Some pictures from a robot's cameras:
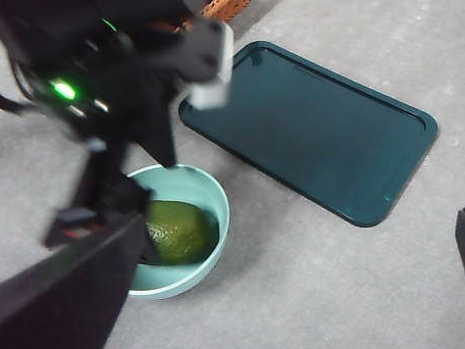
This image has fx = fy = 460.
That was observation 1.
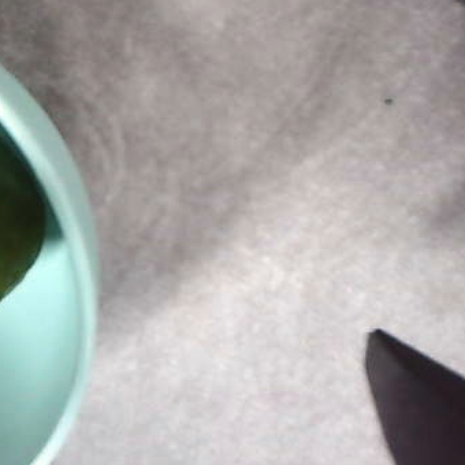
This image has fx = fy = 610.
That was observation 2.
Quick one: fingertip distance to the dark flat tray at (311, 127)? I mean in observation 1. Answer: 0.39 m
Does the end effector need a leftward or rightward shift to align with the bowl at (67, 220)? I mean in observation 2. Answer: left
